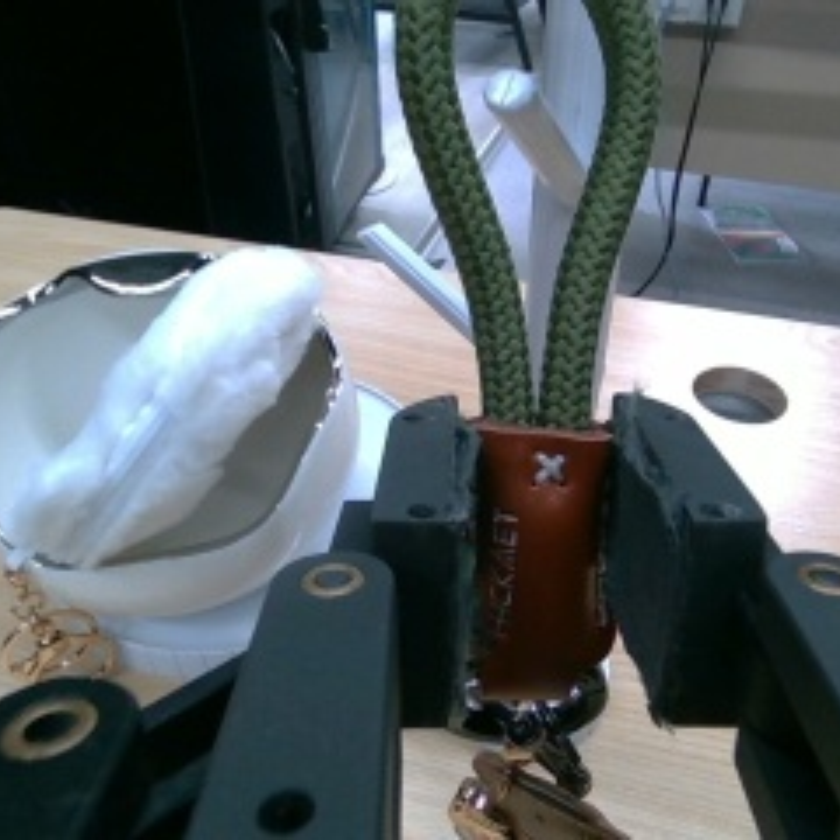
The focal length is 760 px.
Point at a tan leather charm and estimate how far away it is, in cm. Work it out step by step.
Pixel: (544, 628)
Edge pixels: (542, 431), (546, 697)
Apparent span = √((546 - 542)² + (697 - 431)²) = 266 px
Real span ≈ 3.3 cm
Depth = focal length × real span / apparent span = 760 × 3.3 / 266 = 9.4 cm
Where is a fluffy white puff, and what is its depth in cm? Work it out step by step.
Pixel: (190, 386)
Edge pixels: (61, 562), (292, 254)
Apparent span = √((292 - 61)² + (562 - 254)²) = 385 px
Real span ≈ 11.1 cm
Depth = focal length × real span / apparent span = 760 × 11.1 / 385 = 21.9 cm
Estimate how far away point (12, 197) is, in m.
1.27
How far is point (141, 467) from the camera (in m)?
0.20
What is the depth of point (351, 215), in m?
1.92
